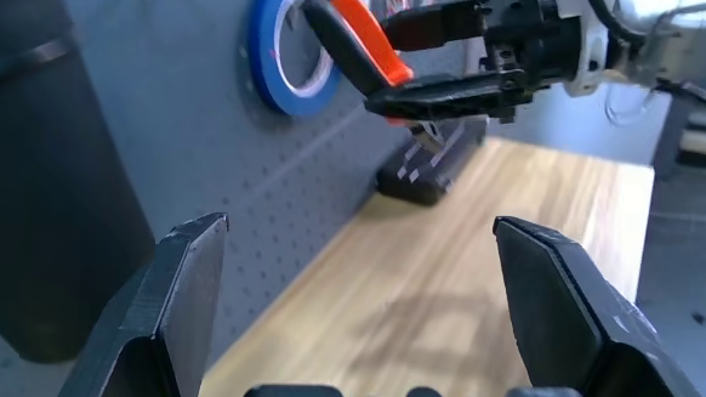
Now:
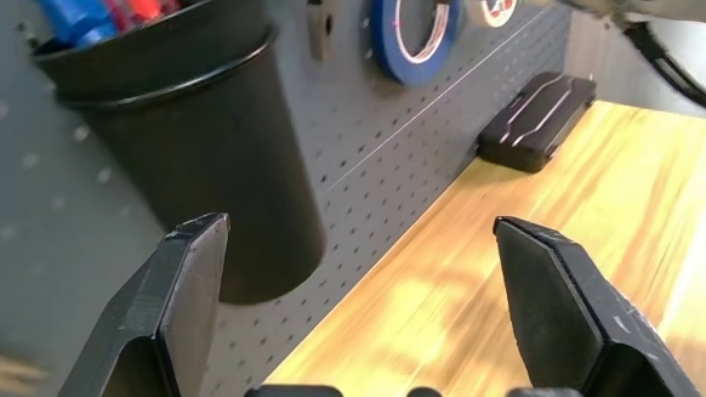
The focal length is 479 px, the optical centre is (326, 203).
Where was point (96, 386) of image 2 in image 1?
on the gripper
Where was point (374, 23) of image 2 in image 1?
[251, 52]
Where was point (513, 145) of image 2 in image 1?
[411, 179]
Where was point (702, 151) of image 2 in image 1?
[580, 182]
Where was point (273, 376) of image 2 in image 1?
out of view
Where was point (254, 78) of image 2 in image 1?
[42, 82]
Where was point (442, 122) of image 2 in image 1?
[336, 157]
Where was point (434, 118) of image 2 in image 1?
[328, 153]
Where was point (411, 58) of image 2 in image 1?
[295, 89]
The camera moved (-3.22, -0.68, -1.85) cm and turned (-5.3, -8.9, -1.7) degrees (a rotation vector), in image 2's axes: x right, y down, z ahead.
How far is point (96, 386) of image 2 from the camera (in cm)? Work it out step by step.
In image 1: it moves with the camera, so can't triangulate
Depth: about 6.9 cm
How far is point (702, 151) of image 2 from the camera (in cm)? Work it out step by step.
In image 1: (580, 182)
Lens distortion: too large to triangulate
Depth: about 54.2 cm
